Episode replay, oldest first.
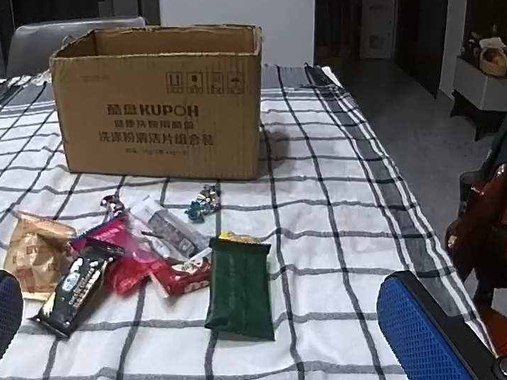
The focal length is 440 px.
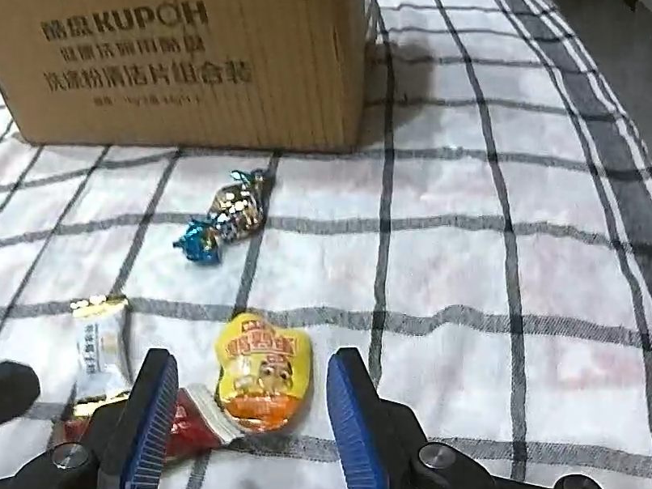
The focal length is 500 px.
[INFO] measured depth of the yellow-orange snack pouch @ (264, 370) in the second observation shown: 6.5 in.
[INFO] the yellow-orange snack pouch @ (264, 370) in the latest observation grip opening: 1.4 in.
